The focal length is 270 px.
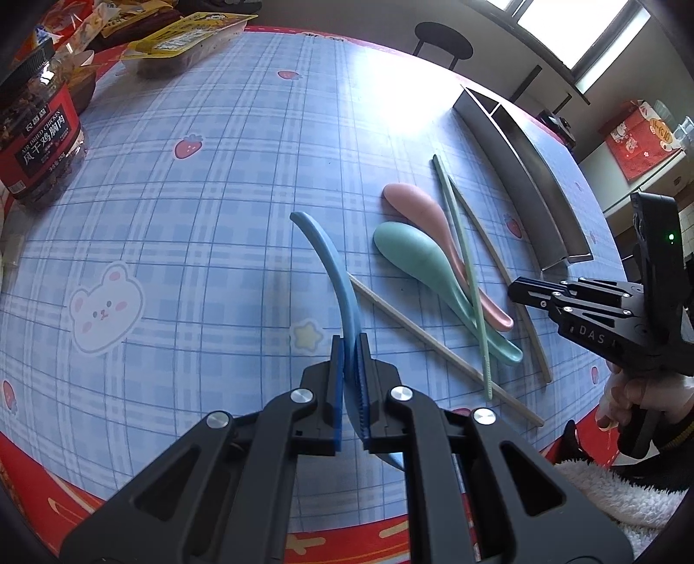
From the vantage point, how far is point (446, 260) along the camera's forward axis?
177 millimetres

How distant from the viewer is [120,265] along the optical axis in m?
0.127

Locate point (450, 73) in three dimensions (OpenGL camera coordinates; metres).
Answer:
(0.213, 0.421, -0.399)

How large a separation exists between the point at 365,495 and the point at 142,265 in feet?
0.648

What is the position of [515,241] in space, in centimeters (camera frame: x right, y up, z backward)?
(17.5, 3.8, -23.8)

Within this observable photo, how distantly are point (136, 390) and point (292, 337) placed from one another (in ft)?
0.337

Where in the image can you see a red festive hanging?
(641,139)

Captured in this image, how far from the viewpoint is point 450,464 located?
1.77 inches

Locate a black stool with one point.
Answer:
[442, 44]

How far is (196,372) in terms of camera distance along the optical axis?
4.88 inches

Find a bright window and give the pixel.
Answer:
(564, 26)

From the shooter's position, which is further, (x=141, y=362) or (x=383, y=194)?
(x=383, y=194)

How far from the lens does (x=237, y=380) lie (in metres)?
0.129

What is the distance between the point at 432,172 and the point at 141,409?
297 mm

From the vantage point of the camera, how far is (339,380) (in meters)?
0.083

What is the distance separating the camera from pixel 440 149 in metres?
0.255

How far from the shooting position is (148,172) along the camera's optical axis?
6.07 inches

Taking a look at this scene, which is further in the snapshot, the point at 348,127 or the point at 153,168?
the point at 348,127

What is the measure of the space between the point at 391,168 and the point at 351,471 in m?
0.232

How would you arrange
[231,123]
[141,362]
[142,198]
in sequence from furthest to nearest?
[231,123]
[142,198]
[141,362]
